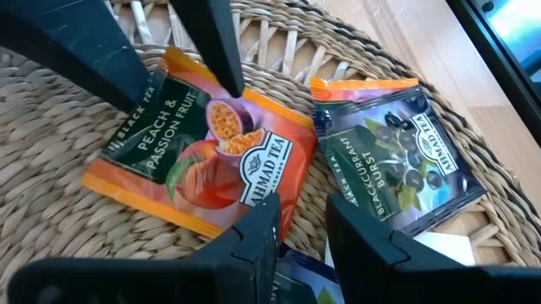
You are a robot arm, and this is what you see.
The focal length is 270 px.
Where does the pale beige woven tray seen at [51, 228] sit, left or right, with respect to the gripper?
left
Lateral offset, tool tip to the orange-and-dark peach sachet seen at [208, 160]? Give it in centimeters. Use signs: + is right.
-3.4
